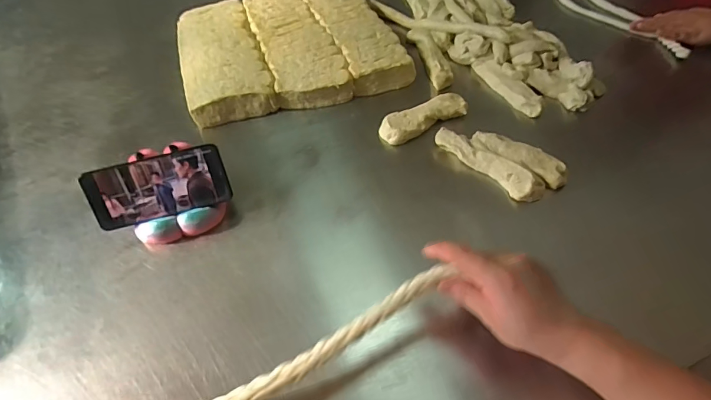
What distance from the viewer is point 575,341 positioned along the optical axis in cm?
36.8

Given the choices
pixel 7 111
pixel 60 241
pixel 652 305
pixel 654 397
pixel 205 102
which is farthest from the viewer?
pixel 652 305

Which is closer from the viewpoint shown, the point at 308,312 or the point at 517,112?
the point at 308,312

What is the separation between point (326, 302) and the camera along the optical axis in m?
0.51

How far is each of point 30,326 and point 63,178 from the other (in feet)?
0.73

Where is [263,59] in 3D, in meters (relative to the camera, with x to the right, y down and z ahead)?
(-0.149, -0.228, 0.713)

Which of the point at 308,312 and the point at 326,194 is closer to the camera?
the point at 308,312

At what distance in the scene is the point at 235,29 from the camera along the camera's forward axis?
748mm

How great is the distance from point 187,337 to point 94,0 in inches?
30.27

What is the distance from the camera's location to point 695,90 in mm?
1085

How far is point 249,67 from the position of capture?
0.70 m

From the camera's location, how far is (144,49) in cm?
80.8

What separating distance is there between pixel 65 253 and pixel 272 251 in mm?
261

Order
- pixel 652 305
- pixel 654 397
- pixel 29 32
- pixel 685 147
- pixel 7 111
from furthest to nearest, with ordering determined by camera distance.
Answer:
pixel 652 305
pixel 685 147
pixel 29 32
pixel 7 111
pixel 654 397

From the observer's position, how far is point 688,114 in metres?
1.15

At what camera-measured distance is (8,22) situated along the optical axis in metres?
0.86

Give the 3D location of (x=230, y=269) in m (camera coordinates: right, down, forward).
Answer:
(-0.153, 0.085, 0.535)

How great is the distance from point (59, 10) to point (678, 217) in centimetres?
171.7

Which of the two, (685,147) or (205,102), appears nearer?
(205,102)

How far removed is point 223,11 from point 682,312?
5.446 feet

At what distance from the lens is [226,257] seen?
1.788 feet

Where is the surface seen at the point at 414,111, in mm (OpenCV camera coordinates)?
(92, -136, 660)

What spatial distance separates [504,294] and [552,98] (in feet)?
1.44
